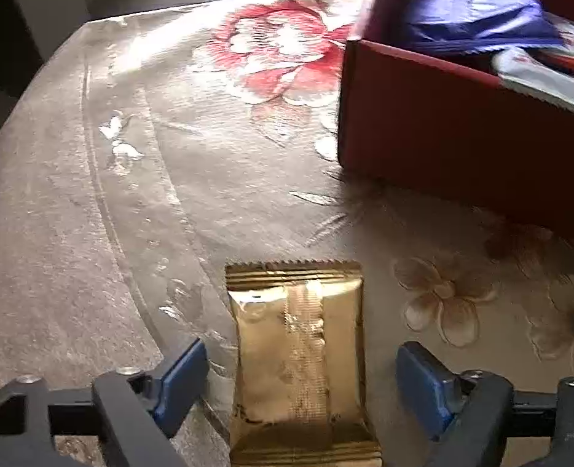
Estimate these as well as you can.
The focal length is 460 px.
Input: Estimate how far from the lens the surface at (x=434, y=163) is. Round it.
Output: 17 centimetres
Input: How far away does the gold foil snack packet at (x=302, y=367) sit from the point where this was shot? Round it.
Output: 14 centimetres
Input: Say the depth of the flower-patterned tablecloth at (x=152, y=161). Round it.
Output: 20 centimetres
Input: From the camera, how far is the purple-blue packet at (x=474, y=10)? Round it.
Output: 17 centimetres
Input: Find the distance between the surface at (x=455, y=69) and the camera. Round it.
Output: 13 centimetres
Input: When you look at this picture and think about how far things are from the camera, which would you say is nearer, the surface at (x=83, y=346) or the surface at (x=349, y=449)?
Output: the surface at (x=349, y=449)
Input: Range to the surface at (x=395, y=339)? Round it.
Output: 16 centimetres
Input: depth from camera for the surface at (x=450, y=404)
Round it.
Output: 10 centimetres
